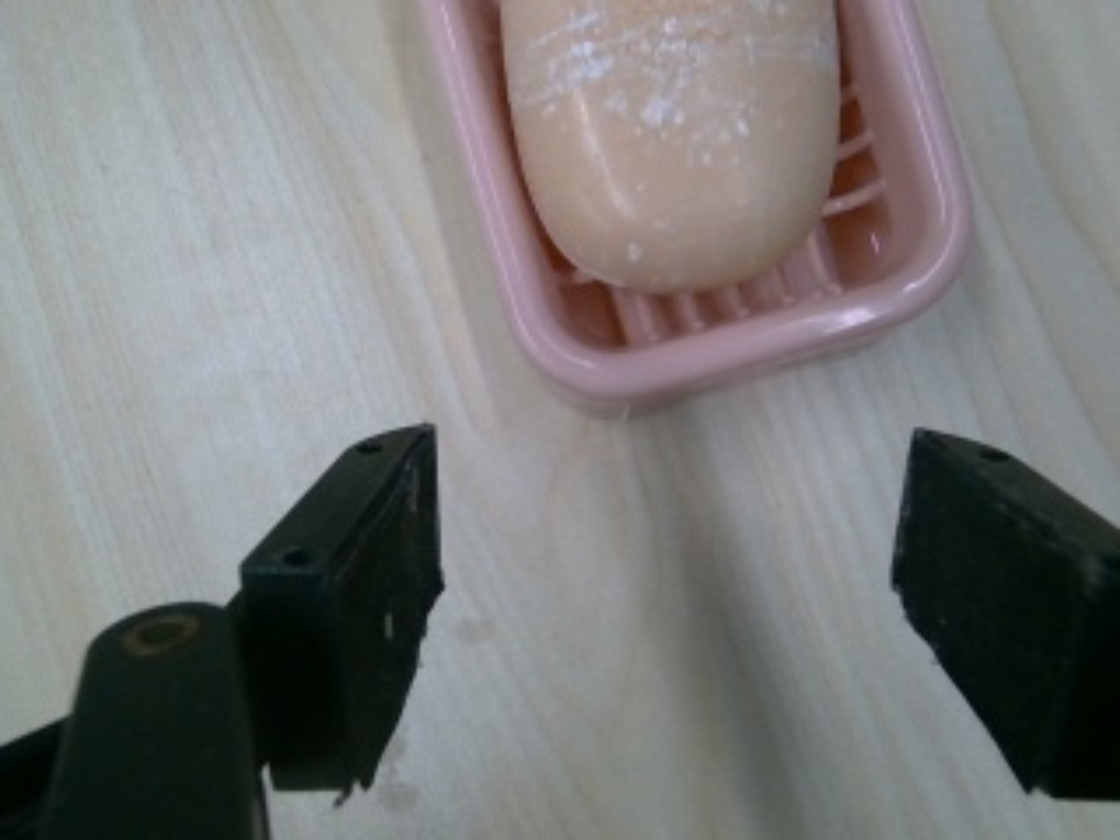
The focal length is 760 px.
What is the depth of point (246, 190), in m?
0.170
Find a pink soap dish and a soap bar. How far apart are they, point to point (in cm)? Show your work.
Pink soap dish: at (859, 285), depth ≈ 13.4 cm
Soap bar: at (673, 96), depth ≈ 12.3 cm
Gap in the image plane ≈ 4.4 cm
Depth gap = 13.4 − 12.3 = 1.1 cm
Straight-line distance = √(gap in the image plane² + depth gap²) = √(4.4² + 1.1²) = 4.5 cm
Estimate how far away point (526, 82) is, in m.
0.130
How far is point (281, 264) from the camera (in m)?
0.169
